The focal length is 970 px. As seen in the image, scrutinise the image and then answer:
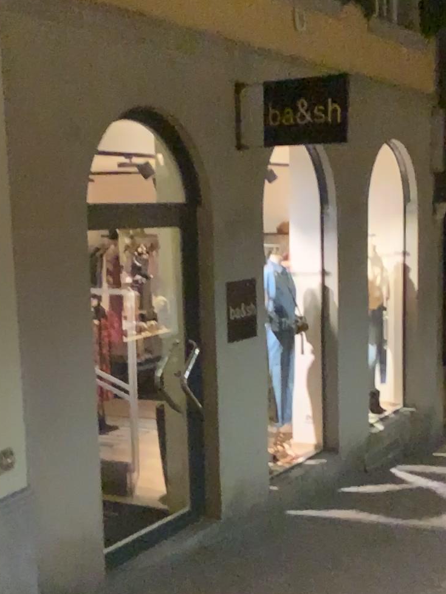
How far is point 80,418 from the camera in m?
4.90

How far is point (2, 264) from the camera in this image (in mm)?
4437

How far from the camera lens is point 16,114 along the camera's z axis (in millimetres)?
4594

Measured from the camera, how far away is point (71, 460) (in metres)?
4.86
